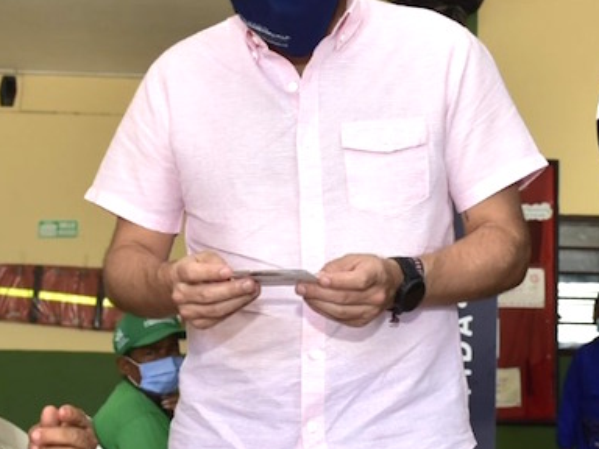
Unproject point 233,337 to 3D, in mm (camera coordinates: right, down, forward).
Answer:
(-92, 159, 1859)

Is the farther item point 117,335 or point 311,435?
point 117,335

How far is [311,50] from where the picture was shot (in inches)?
74.0

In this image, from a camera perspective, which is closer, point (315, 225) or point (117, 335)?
point (315, 225)

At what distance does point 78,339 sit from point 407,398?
8329mm

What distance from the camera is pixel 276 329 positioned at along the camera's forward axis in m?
1.83

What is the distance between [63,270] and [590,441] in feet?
14.5

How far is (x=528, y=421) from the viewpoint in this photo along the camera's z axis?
7954 millimetres

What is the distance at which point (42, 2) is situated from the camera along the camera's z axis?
8416 mm

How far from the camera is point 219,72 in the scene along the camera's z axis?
1.96m

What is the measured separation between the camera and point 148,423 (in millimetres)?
3380

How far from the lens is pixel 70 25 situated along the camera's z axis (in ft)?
29.2

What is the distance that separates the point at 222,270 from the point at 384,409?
0.29 m

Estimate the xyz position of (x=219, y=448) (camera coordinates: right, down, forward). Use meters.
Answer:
(-0.11, 0.31, 1.81)

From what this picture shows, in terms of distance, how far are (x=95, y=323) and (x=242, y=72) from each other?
26.6 feet

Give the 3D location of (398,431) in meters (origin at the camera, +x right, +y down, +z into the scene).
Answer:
(0.13, 0.28, 1.75)

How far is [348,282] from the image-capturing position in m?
1.62

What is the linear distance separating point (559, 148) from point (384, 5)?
6216 millimetres

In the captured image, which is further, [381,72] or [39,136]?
[39,136]

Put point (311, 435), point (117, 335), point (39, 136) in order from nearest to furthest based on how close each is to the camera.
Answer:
point (311, 435)
point (117, 335)
point (39, 136)

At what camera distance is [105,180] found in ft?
6.61

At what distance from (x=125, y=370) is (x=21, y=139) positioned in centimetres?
650

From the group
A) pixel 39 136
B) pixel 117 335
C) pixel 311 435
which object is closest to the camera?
pixel 311 435
